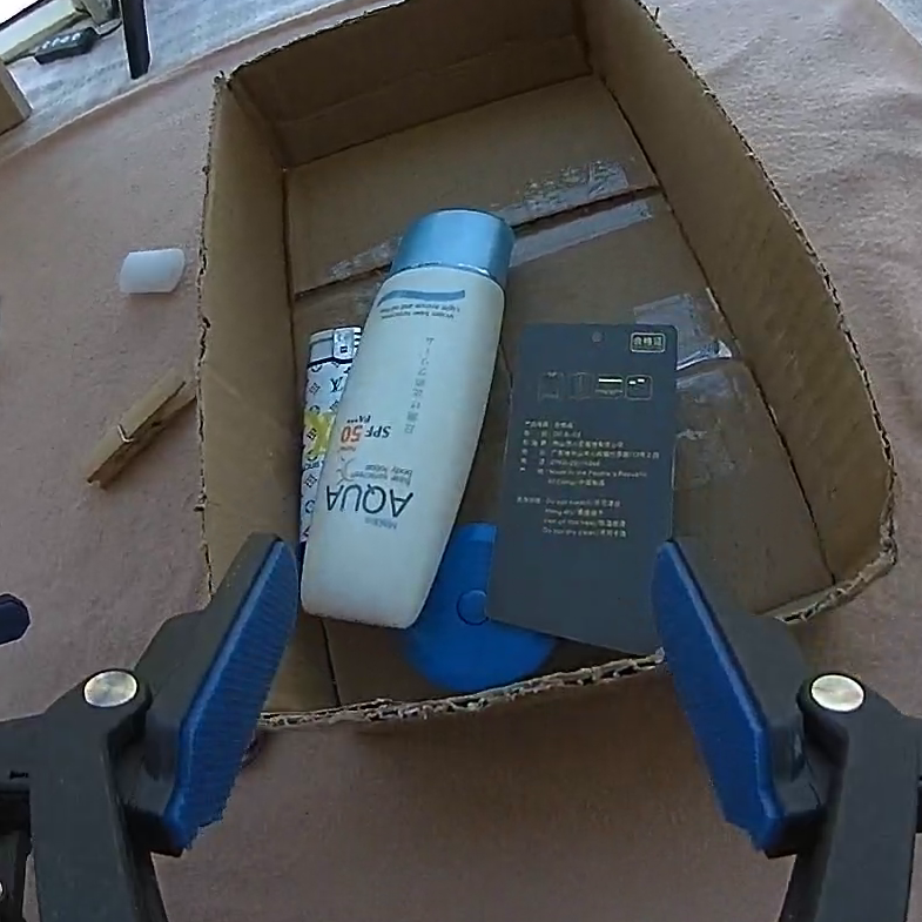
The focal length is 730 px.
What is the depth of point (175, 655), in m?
0.081
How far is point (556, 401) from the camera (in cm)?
21.5
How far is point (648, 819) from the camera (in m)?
0.172
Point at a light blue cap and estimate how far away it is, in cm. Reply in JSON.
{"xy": [452, 243], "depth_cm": 24.5}
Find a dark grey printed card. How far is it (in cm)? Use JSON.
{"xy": [590, 472], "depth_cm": 20.2}
